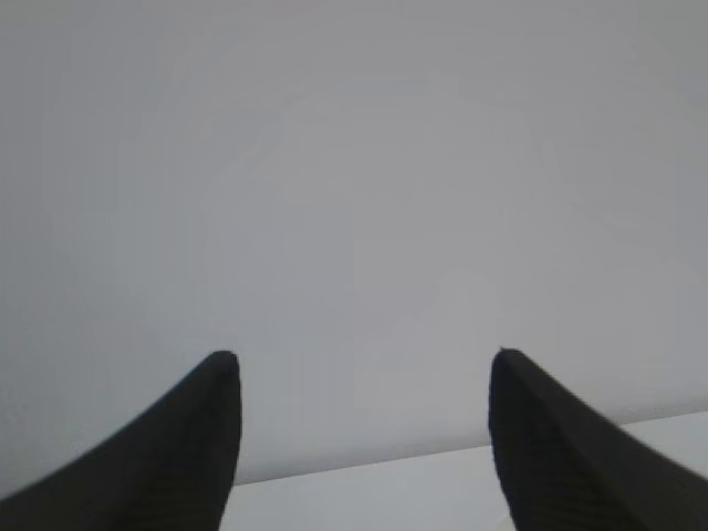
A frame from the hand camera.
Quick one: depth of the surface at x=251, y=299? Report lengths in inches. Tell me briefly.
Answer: 19.8 inches.
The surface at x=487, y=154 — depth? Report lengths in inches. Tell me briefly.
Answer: Looks like 18.0 inches.
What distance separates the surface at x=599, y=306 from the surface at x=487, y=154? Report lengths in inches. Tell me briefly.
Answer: Around 7.6 inches, point to point.
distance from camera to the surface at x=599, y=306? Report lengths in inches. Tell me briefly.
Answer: Maybe 20.5 inches.
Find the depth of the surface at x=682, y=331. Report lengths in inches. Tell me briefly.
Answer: Its depth is about 21.1 inches.
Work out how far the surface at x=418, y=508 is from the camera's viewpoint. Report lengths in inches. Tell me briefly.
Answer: Its depth is about 20.1 inches.
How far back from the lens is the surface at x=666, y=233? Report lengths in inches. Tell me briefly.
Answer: The surface at x=666, y=233 sits about 19.3 inches away.
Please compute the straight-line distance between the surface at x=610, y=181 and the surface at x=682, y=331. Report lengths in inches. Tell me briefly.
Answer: Around 7.2 inches.
